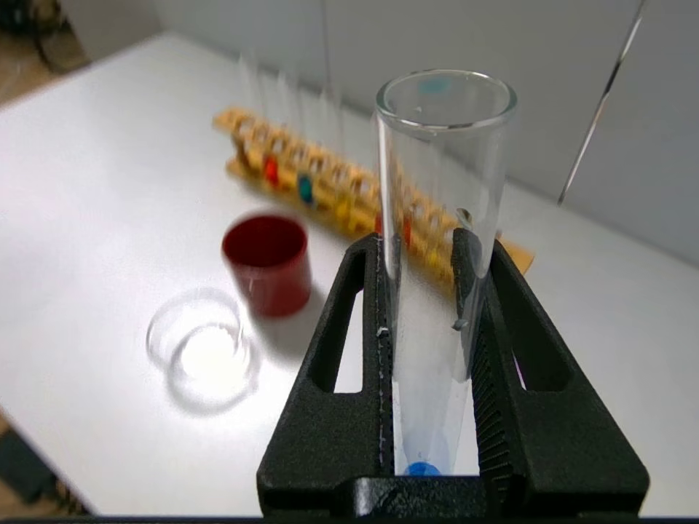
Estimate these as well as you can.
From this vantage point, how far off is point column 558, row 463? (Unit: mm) 73 millimeters from the camera.
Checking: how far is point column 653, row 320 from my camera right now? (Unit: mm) It's roughly 489 millimeters from the lens.
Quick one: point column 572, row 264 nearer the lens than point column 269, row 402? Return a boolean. False
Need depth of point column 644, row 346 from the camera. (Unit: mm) I'd say 469 millimeters.
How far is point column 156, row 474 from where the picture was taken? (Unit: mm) The depth is 412 millimeters.
